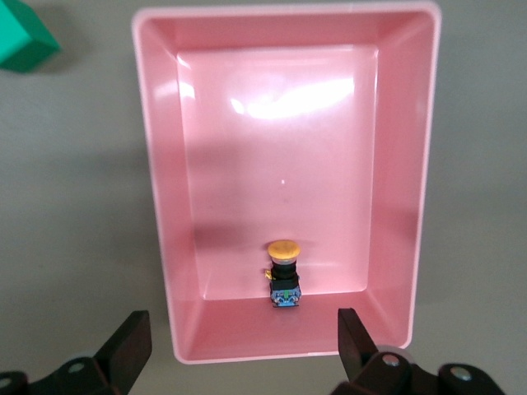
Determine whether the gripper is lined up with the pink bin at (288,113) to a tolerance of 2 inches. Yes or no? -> no
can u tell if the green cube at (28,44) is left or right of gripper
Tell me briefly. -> I'm going with left.
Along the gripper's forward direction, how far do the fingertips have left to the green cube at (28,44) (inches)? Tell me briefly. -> 6.2 inches in the pointing direction.
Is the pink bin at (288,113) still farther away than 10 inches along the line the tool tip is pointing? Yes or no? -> no
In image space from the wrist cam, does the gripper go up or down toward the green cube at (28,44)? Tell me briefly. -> I'd say up.
